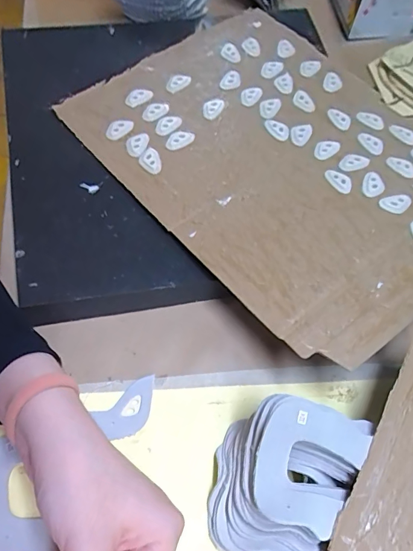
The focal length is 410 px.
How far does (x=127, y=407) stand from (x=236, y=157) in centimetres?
21.9

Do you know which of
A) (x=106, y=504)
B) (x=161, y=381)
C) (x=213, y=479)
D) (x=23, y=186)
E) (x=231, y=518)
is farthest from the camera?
(x=23, y=186)

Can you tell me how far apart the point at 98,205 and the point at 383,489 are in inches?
11.07

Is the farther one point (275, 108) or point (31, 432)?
point (275, 108)

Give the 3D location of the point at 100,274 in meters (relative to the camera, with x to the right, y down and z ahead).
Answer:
(-0.077, 0.002, 0.299)

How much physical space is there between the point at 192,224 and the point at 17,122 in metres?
0.18

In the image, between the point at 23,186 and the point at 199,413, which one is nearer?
the point at 199,413

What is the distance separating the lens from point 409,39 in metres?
0.50

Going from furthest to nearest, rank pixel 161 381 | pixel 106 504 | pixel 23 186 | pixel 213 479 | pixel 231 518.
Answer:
pixel 23 186 > pixel 161 381 > pixel 213 479 > pixel 231 518 > pixel 106 504

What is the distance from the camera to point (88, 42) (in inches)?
17.23

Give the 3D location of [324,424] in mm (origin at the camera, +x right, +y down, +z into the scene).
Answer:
(70, 90, 236)

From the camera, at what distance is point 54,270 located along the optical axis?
299 mm

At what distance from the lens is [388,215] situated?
34.1 centimetres

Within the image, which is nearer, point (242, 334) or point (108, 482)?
point (108, 482)

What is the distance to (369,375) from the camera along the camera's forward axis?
30.9 cm

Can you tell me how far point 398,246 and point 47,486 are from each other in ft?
0.94

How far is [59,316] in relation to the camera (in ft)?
0.96

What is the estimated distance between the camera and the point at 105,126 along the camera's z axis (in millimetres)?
375

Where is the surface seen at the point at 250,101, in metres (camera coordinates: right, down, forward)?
(0.036, -0.142, 0.406)

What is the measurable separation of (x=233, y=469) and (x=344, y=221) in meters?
0.20

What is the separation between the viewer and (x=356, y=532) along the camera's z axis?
0.22 m

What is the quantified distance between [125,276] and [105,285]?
0.02m

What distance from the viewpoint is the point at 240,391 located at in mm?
290
